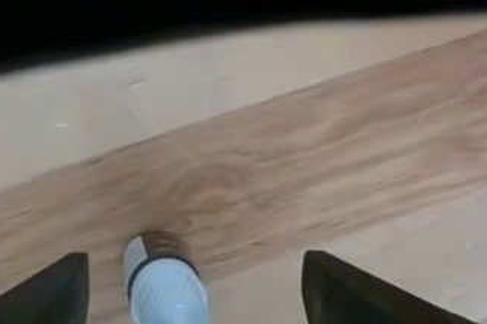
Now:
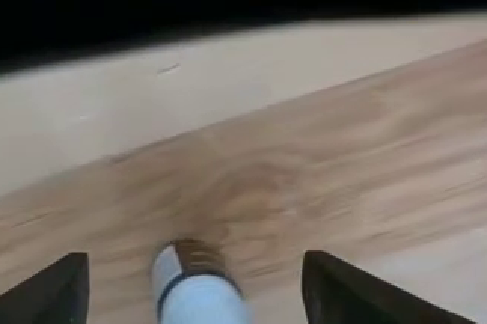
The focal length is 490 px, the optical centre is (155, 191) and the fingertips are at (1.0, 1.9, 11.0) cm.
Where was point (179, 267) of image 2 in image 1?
[145, 253]
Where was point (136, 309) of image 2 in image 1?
[112, 292]
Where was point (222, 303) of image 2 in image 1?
[182, 282]
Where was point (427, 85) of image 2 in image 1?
[354, 95]
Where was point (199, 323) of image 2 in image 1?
[162, 298]
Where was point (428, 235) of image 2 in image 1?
[361, 224]
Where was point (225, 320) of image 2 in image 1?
[184, 295]
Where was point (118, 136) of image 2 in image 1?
[91, 141]
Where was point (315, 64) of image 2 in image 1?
[261, 77]
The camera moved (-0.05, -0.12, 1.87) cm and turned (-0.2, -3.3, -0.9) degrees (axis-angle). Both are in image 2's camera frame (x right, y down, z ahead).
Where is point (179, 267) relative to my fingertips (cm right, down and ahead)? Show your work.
Match in image 1: (145, 253)
Lens distortion: small
With the camera's turn undone = (145, 253) rotated by (0.2, 3.3, 0.9) degrees = (172, 251)
Disparity in y = 251 - 267 = -16 px
Pixels from centre = 251 - 191 = 60 px
Depth = (focal length · move down - pixels from centre · move ahead) / disparity = (490 · (-0.12) - 60 · 1.87) / (-16) = (-58.8 - 112.2) / (-16) = -171 / (-16) = 10.7 cm
Right of the camera = (x - centre x) · depth / focal length = (179 - 155) · 10.7 / 490 = 0.5 cm
Down from the camera = (y - centre y) · depth / focal length = (267 - 191) · 10.7 / 490 = 1.7 cm
From the fingertips = (right, down, depth) - fingertips = (0.5, 1.7, 10.7) - (1.0, 1.9, 11.0) = (-0.5, -0.2, -0.3) cm
Would the fingertips close on that exact spot? yes
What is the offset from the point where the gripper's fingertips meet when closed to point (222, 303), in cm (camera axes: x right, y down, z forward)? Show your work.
Match in image 1: (182, 282)
Lens distortion: small
With the camera's turn undone = (182, 282) rotated by (0.2, 3.3, 0.9) degrees = (209, 281)
Disparity in y = 281 - 303 = -22 px
Pixels from centre = 281 - 191 = 90 px
Depth = (focal length · move down - pixels from centre · move ahead) / disparity = (490 · (-0.12) - 90 · 1.87) / (-22) = (-58.8 - 168.3) / (-22) = -227.1 / (-22) = 10.3 cm
Right of the camera = (x - centre x) · depth / focal length = (222 - 155) · 10.3 / 490 = 1.4 cm
Down from the camera = (y - centre y) · depth / focal length = (303 - 191) · 10.3 / 490 = 2.4 cm
From the fingertips = (right, down, depth) - fingertips = (1.4, 2.4, 10.3) - (1.0, 1.9, 11.0) = (0.4, 0.5, -0.7) cm
Would the fingertips close on that exact spot? yes
